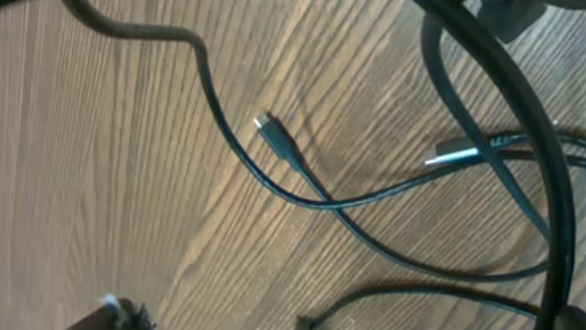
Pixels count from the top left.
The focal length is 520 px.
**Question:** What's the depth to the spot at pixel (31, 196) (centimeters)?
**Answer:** about 56.0 cm

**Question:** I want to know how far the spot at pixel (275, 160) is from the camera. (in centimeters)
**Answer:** about 33.5 cm

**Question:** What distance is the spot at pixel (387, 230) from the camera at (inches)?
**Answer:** about 12.0 in

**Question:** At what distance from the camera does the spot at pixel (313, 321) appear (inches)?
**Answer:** about 14.8 in

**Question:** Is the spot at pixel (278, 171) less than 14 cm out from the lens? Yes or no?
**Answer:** no

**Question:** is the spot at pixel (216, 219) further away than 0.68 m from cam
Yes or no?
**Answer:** no

